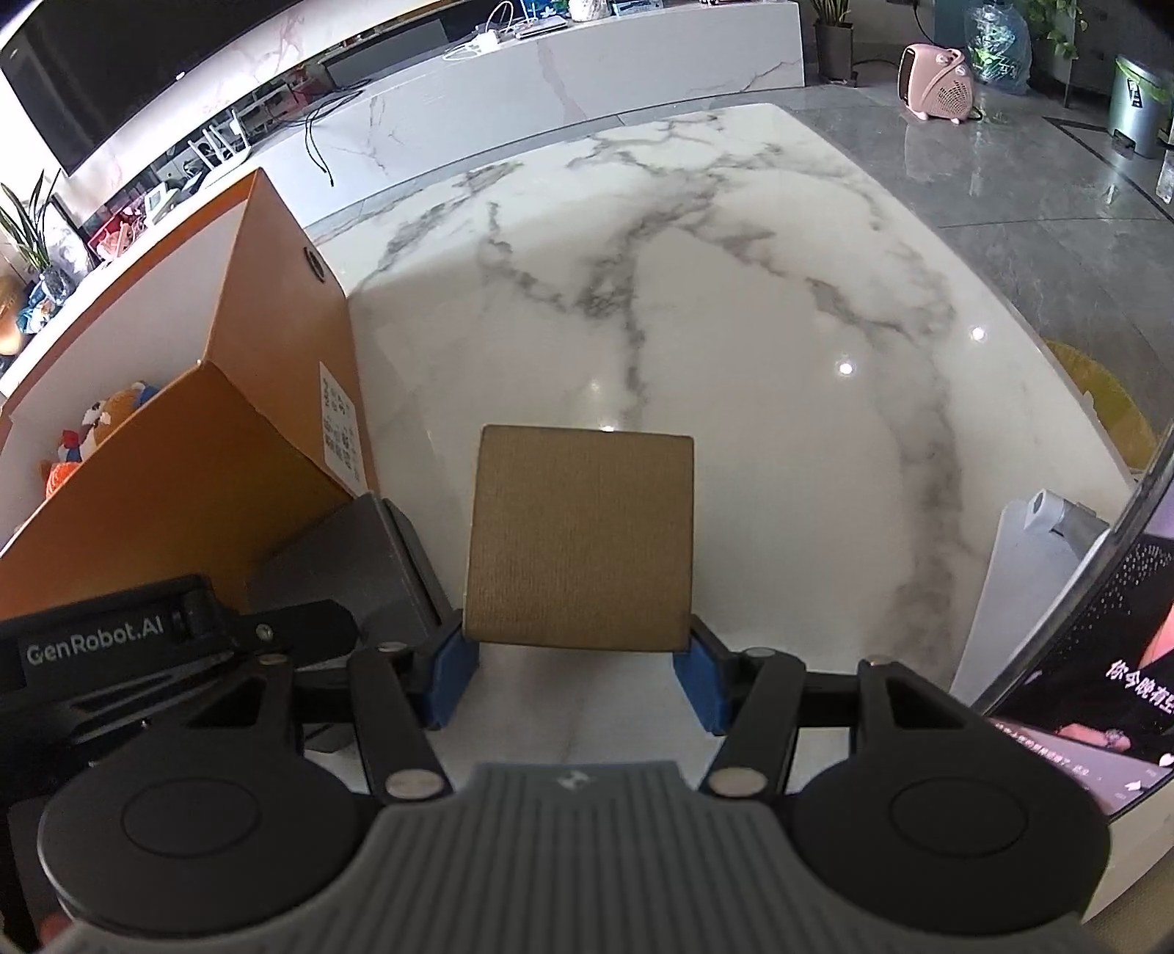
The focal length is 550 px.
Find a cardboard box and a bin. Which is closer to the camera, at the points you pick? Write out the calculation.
Cardboard box: at (580, 540), depth ≈ 11.7 cm
Bin: at (243, 412), depth ≈ 14.1 cm
Comparison: 11.7 < 14.1
Answer: cardboard box
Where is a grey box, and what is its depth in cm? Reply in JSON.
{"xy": [353, 573], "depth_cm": 16.5}
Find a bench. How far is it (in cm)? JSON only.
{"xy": [734, 309], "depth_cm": 23.1}
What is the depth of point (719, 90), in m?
1.254
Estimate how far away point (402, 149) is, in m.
1.272
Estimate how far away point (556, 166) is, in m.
0.349
